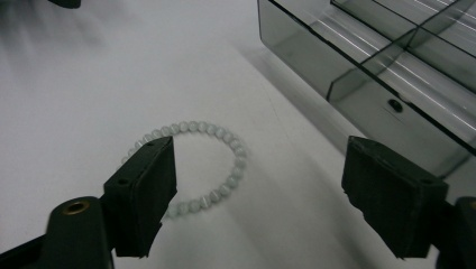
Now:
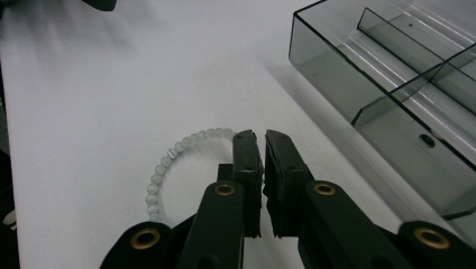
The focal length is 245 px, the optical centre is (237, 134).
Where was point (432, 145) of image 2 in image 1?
[400, 109]
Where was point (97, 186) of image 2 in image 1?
[73, 185]
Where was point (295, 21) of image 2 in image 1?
[262, 1]
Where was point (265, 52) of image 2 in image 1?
[239, 36]
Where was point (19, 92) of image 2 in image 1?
out of view
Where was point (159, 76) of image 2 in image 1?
[133, 70]
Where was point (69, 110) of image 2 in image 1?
[43, 112]
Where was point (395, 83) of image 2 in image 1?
[370, 54]
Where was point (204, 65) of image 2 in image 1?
[178, 55]
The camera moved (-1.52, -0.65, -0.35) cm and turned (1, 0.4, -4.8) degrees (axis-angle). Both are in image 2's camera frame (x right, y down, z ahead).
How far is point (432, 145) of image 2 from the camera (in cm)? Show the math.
In image 1: (400, 109)
Lens distortion: small
With the camera's turn undone = (400, 109) rotated by (-1, -0.4, 4.8) degrees = (399, 127)
Parallax in x = 399 − 432 = -33 px
Pixels from centre = 399 − 237 = 162 px
Depth = (focal length × move right − pixels from centre × move ahead) ÷ parallax = (245 × (-1.52) − 162 × (-0.35)) ÷ (-33) = (-372.4 − (-56.7)) ÷ (-33) = -315.7 ÷ (-33) = 9.6 cm
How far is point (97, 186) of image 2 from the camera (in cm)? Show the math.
In image 1: (73, 185)
Lens distortion: small
With the camera's turn undone = (73, 185) rotated by (-1, -0.4, 4.8) degrees = (66, 176)
Parallax in x = 66 − 97 = -31 px
Pixels from centre = 66 − 237 = -171 px
Depth = (focal length × move right − pixels from centre × move ahead) ÷ parallax = (245 × (-1.52) − (-171) × (-0.35)) ÷ (-31) = (-372.4 − 59.85) ÷ (-31) = -432.25 ÷ (-31) = 13.9 cm
